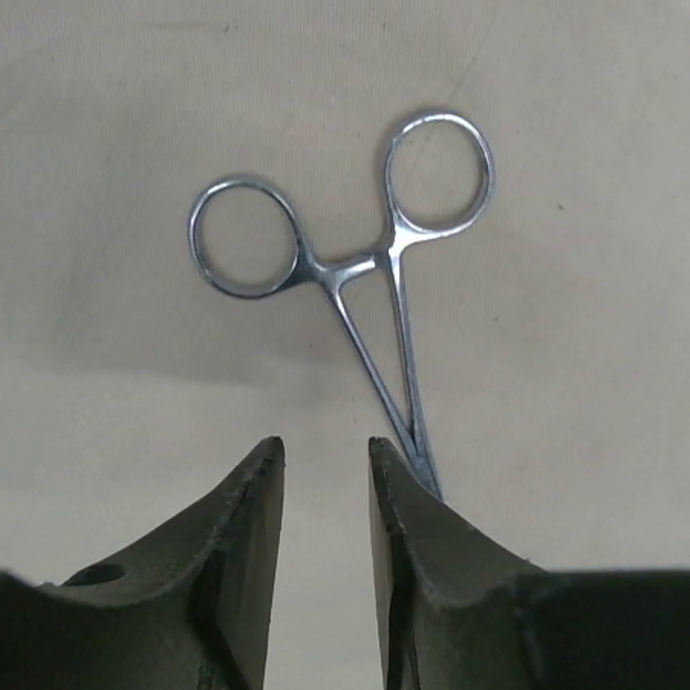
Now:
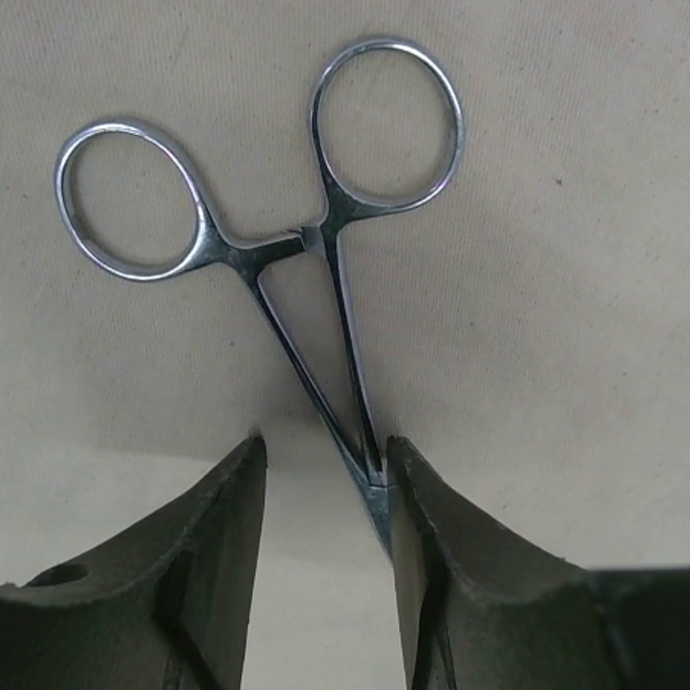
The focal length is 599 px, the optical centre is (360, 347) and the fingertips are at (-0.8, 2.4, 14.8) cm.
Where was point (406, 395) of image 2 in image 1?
[445, 379]
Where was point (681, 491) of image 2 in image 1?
[660, 446]
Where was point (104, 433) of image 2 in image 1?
[203, 426]
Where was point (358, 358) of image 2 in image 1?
[409, 351]
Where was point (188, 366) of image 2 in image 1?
[276, 365]
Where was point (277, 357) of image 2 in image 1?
[348, 353]
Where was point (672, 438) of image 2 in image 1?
[651, 402]
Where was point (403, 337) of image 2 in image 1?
[444, 332]
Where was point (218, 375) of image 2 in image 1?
[299, 371]
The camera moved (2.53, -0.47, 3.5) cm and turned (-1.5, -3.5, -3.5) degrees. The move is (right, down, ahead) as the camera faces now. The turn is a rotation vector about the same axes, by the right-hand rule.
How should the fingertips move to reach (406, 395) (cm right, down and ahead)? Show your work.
Same point in image 1: (445, 379)
Lens distortion: small
With the camera's turn undone = (445, 379) rotated by (1.5, 3.5, 3.5) degrees = (481, 370)
Shift in x = 481 - 406 = 75 px
Pixels from centre = 481 - 360 = 121 px
Depth = (focal length * move right - pixels from centre * move ahead) / shift = (599 * 2.53 - 121 * 3.5) / 75 = (1515.47 - 423.5) / 75 = 1091.97 / 75 = 14.6 cm
Right of the camera = (x - centre x) * depth / focal length = (406 - 360) * 14.6 / 599 = 1.1 cm
Down from the camera = (y - centre y) * depth / focal length = (395 - 347) * 14.6 / 599 = 1.2 cm
From the fingertips = (right, down, depth) - fingertips = (1.1, 1.2, 14.6) - (-0.8, 2.4, 14.8) = (1.9, -1.2, -0.2) cm
If I closed now, would that point be between the fingertips? maybe
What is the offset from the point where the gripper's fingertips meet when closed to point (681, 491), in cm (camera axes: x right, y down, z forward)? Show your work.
Same point in image 1: (660, 446)
Lens distortion: small
With the camera's turn undone = (660, 446) rotated by (1.5, 3.5, 3.5) degrees = (699, 453)
Shift in y = 453 - 491 = -38 px
Pixels from centre = 453 - 347 = 106 px
Depth = (focal length * move down - pixels from centre * move ahead) / shift = (599 * (-0.47) - 106 * 3.5) / (-38) = (-281.53 - 371) / (-38) = -652.53 / (-38) = 17.2 cm
Right of the camera = (x - centre x) * depth / focal length = (681 - 360) * 17.2 / 599 = 9.2 cm
Down from the camera = (y - centre y) * depth / focal length = (491 - 347) * 17.2 / 599 = 4.1 cm
From the fingertips = (right, down, depth) - fingertips = (9.2, 4.1, 17.2) - (-0.8, 2.4, 14.8) = (10.0, 1.7, 2.4) cm
If I closed now, would that point be between the fingertips? no
